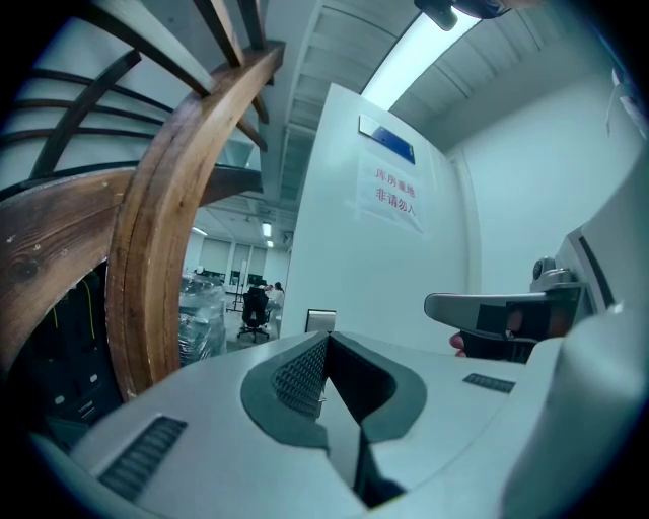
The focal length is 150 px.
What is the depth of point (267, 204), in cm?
251.3
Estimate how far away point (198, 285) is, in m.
0.72
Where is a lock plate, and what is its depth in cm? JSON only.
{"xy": [319, 321], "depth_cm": 33.3}
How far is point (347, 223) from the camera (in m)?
0.38
